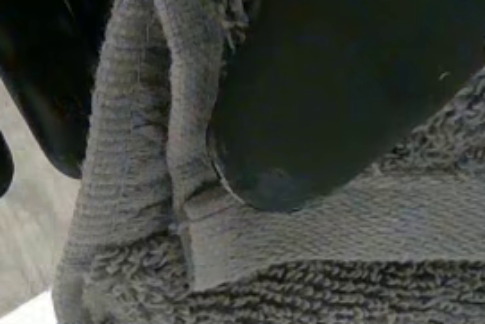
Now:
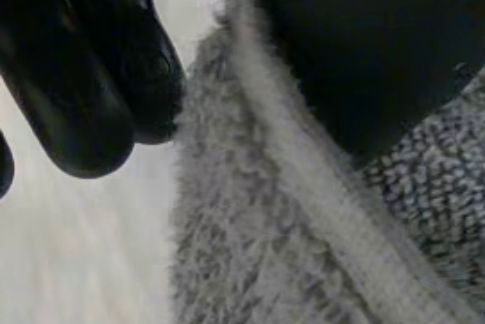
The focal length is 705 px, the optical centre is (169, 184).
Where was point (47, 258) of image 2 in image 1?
out of view
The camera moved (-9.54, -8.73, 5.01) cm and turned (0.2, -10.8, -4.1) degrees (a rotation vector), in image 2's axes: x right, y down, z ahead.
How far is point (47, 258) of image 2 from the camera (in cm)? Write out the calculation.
Match in image 1: out of view, so can't triangulate
Estimated depth ≈ 65.7 cm
